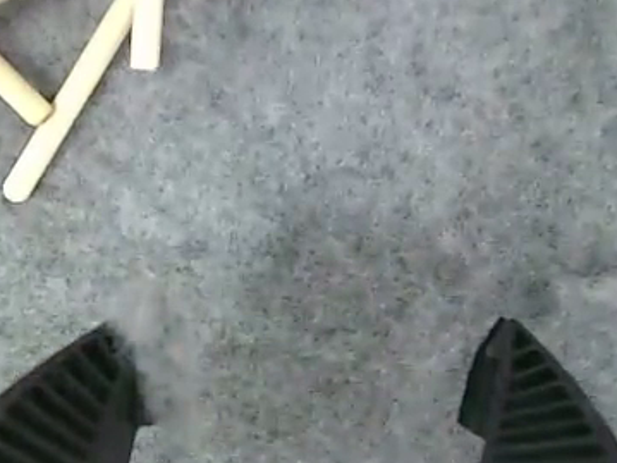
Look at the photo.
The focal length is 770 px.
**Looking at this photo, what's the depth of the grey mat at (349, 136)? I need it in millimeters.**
The grey mat at (349, 136) sits about 173 millimeters away.

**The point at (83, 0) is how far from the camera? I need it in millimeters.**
The point at (83, 0) sits about 151 millimeters away.

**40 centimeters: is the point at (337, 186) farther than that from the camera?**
No

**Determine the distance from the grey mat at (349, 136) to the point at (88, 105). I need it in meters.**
Straight line: 0.057 meters.

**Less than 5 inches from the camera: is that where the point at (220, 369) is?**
No

